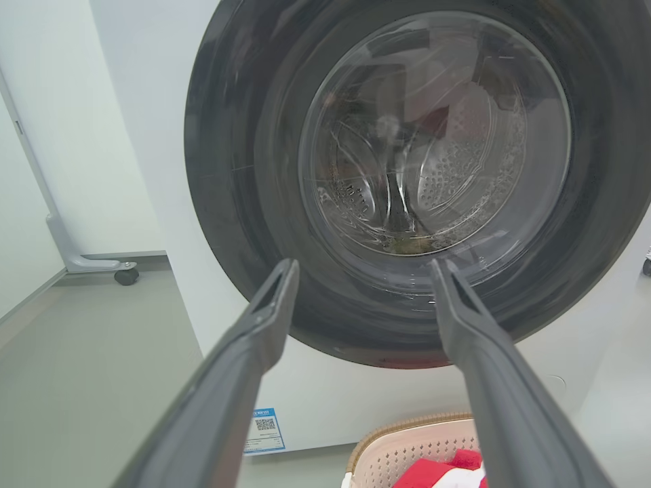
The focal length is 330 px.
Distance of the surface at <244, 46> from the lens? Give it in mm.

270 mm

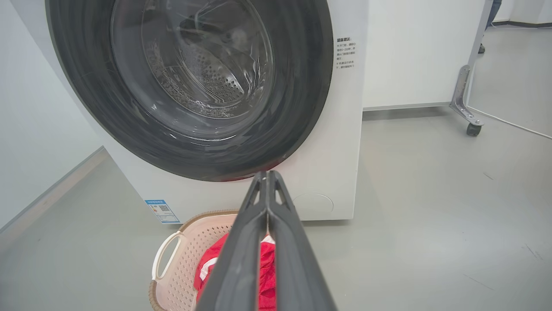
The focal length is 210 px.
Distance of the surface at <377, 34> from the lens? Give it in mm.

753 mm

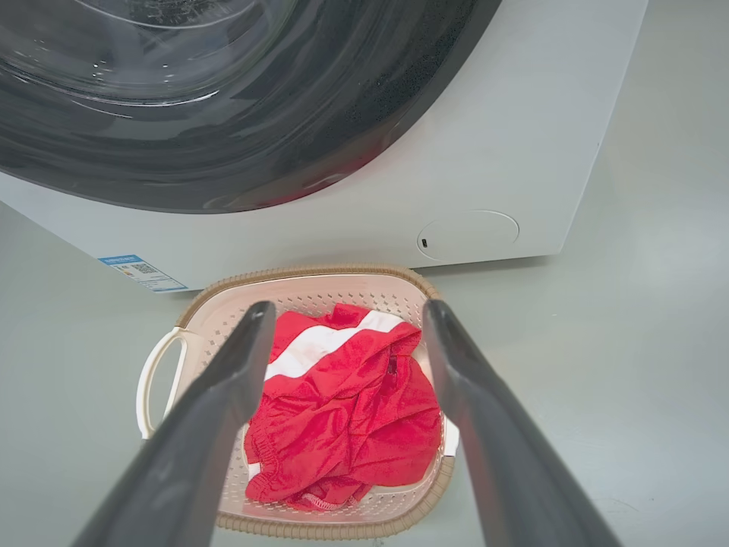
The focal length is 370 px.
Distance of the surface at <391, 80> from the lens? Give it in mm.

239 mm

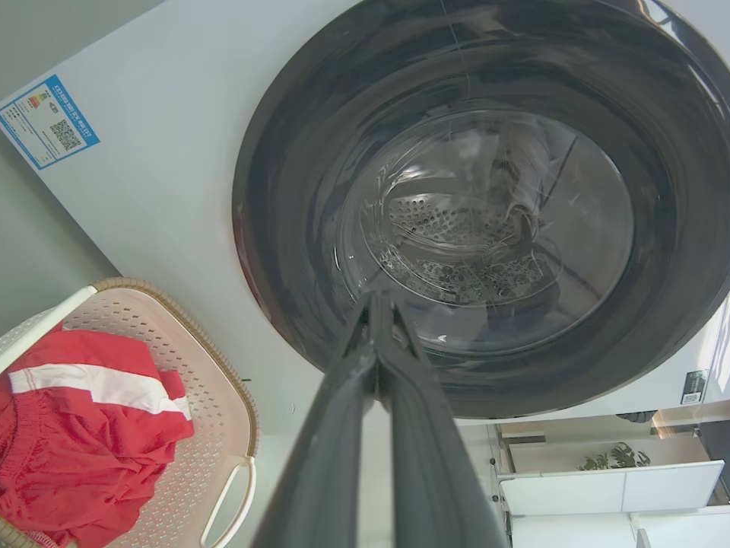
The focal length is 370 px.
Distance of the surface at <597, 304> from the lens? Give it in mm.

391 mm

